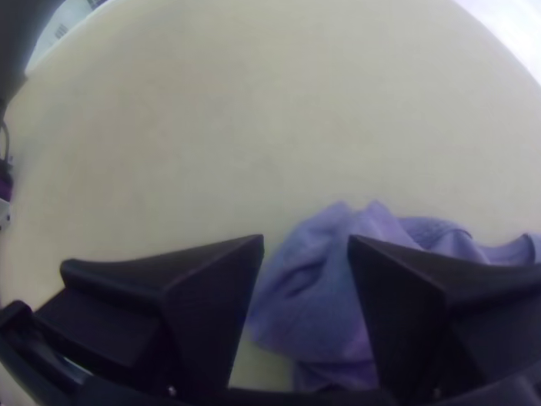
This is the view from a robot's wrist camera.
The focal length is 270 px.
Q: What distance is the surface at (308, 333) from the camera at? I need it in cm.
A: 12.7 cm
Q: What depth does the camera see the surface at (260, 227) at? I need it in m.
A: 0.171 m
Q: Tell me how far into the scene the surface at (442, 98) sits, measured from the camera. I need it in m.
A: 0.171 m
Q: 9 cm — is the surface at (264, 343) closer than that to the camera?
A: No
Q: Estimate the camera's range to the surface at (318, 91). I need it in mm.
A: 189 mm
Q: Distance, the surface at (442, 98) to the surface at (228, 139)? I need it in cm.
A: 17.7 cm
